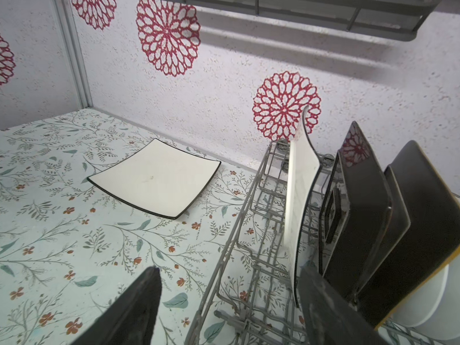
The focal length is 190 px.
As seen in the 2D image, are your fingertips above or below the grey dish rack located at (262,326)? above
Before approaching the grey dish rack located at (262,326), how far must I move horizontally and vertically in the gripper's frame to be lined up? right: 4.5 cm / down: 20.5 cm
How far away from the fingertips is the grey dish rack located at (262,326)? 22.3 cm
